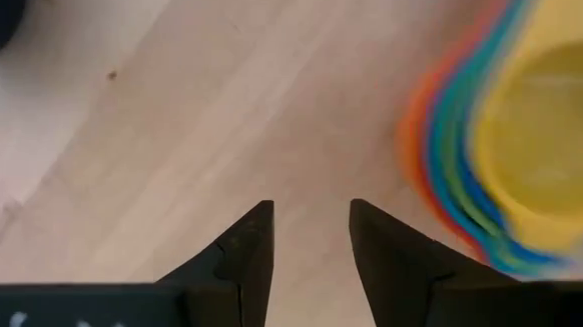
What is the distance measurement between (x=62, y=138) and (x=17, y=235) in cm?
6.4

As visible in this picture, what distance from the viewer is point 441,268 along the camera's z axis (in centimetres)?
6.2

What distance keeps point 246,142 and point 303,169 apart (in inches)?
1.19

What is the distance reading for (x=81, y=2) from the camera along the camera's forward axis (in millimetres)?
155

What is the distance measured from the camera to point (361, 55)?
14.8 cm

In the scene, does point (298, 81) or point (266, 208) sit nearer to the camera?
point (266, 208)

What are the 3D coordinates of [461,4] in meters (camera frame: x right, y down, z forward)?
(0.074, -0.069, 0.141)

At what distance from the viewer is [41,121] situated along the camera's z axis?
166mm

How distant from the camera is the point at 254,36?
15.0cm

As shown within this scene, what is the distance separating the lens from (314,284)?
6.53 inches

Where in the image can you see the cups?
[508, 157]

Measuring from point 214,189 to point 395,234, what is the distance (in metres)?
0.106

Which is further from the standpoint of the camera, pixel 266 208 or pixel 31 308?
pixel 266 208

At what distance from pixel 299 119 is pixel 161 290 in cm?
12.6

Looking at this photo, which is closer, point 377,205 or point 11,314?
point 11,314

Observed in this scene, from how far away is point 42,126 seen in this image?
166 millimetres

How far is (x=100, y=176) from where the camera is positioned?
168 mm

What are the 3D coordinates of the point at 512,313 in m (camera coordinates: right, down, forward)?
(0.028, 0.019, 0.041)
